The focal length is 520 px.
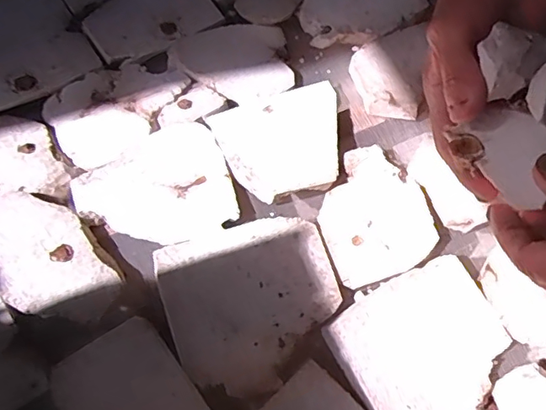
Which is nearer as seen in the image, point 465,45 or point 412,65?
point 465,45

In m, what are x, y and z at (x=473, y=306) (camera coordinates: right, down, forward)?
(0.139, 0.071, 0.363)

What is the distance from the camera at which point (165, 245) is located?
36.0 cm

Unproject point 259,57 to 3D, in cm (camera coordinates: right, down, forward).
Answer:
(-1.2, -12.3, 43.7)

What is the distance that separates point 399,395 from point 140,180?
0.229 metres

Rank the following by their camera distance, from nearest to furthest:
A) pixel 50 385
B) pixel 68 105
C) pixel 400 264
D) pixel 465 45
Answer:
pixel 465 45 → pixel 50 385 → pixel 400 264 → pixel 68 105

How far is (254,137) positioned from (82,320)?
0.175 m

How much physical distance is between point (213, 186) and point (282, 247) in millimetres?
67

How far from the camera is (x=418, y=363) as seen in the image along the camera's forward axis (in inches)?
13.62

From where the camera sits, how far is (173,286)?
0.348 meters

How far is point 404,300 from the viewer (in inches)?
14.05

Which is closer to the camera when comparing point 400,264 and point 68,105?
point 400,264

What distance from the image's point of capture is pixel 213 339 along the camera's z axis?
0.340 metres

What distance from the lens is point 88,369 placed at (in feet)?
1.095

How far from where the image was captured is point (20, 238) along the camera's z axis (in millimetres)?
347

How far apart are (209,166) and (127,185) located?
60 millimetres

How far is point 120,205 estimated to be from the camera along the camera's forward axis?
1.192ft

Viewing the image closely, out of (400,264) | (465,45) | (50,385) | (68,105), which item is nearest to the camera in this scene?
(465,45)

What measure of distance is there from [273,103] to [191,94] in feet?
0.215

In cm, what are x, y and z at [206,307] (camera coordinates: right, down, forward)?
(-4.4, 6.8, 34.6)

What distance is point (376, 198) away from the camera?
385 millimetres

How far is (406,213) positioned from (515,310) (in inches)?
3.90

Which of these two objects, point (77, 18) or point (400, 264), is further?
point (77, 18)
